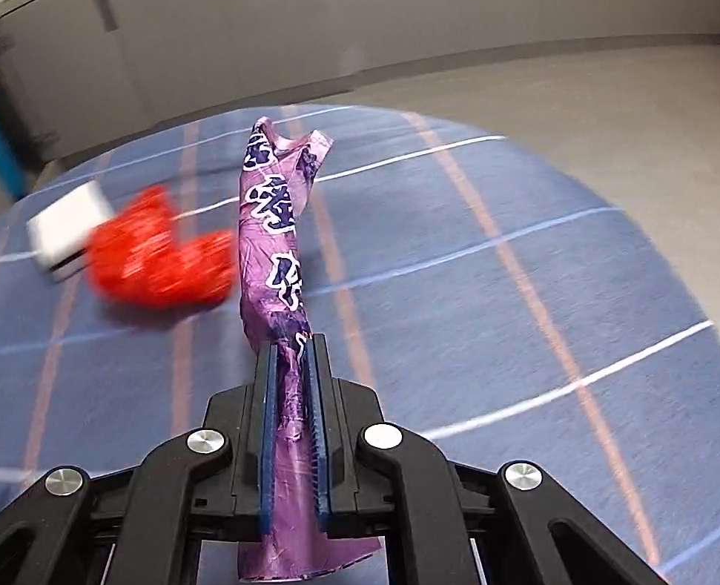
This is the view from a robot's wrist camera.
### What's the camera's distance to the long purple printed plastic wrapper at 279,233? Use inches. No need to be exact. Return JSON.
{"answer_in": 6}

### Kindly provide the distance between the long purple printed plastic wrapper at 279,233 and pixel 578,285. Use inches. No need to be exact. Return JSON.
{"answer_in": 6}

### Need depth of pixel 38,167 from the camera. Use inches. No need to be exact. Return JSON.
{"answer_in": 58}

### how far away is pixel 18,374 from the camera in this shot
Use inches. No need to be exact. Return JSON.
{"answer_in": 9}

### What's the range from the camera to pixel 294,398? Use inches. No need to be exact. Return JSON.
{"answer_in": 4}

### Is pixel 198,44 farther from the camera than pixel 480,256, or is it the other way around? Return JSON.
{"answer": "pixel 198,44"}

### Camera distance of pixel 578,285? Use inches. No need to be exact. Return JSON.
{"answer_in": 9}

